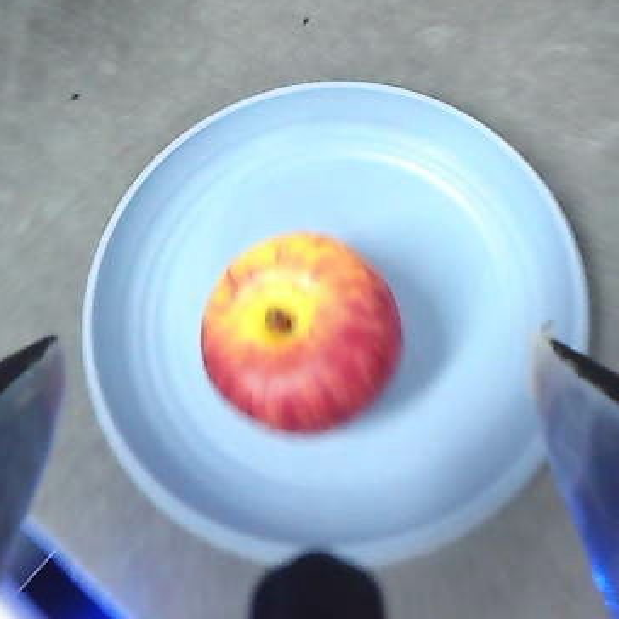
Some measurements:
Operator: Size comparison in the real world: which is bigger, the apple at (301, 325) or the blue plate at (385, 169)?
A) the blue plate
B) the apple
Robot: A
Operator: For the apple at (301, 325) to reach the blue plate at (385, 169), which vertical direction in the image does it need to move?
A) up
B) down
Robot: A
